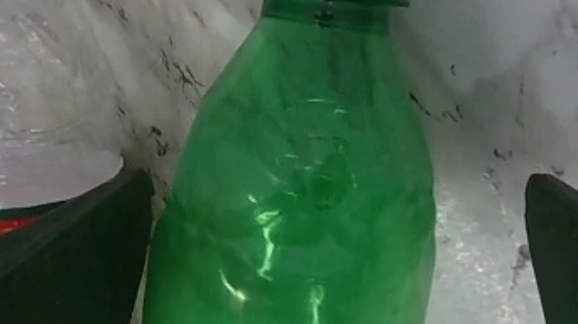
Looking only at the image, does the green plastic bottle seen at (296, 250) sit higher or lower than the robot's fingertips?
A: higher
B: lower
B
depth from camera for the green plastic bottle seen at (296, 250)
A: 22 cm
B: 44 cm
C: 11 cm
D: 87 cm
C
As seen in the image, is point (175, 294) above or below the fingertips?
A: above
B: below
B
